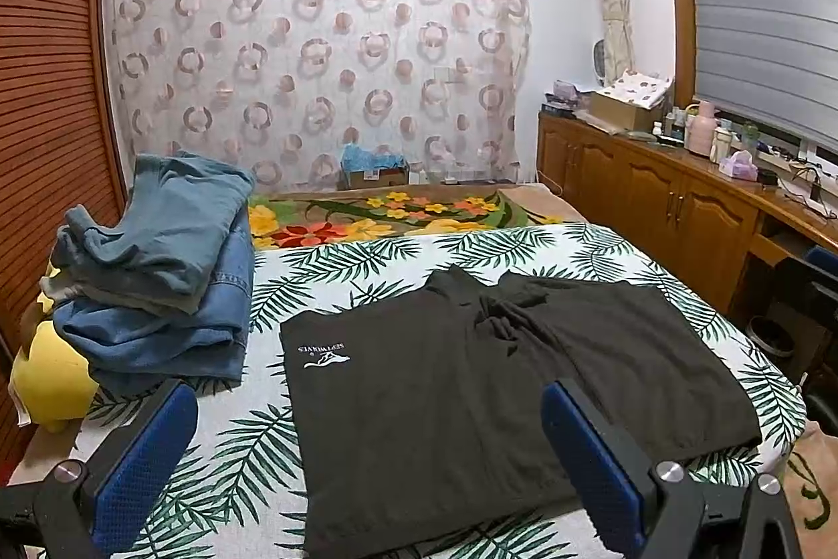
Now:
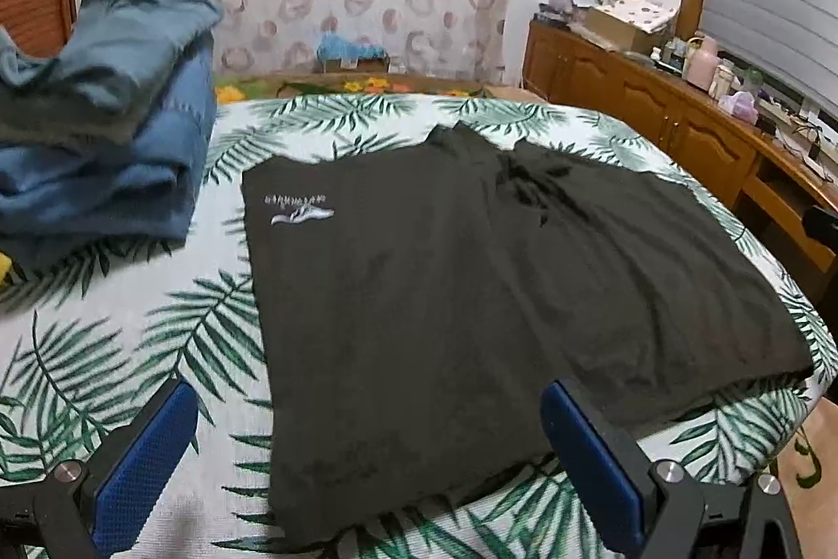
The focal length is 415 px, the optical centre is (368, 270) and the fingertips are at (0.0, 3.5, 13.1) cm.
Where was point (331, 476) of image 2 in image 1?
[343, 532]
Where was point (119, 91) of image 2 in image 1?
[189, 279]
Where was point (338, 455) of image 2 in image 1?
[346, 519]
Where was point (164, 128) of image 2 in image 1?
[221, 299]
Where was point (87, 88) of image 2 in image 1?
[165, 275]
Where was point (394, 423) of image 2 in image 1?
[385, 500]
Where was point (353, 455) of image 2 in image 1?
[355, 520]
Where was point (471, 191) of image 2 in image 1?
[456, 331]
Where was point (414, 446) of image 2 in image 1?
[396, 516]
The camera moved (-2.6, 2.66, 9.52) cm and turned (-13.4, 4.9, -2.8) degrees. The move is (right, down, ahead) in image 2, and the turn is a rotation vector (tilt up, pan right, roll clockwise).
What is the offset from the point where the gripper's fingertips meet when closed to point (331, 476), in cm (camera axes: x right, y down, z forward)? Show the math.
Same point in image 1: (343, 532)
Lens distortion: too large to triangulate
Depth: about 13.1 cm
Right of the camera: about -1.3 cm
Down from the camera: about 7.1 cm
From the fingertips = (right, down, depth) - fingertips = (-1.3, 7.1, 13.1) - (0.0, 3.5, 13.1) = (-1.3, 3.6, 0.0) cm
Is that point where the fingertips would close? no
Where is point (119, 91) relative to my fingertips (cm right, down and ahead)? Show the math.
Same point in image 1: (189, 279)
Lens distortion: too large to triangulate
Depth: about 17.2 cm
Right of the camera: about -12.9 cm
Down from the camera: about -9.3 cm
From the fingertips = (right, down, depth) - fingertips = (-12.9, -9.3, 17.2) - (0.0, 3.5, 13.1) = (-12.9, -12.8, 4.1) cm
Is that point where the fingertips would close? no
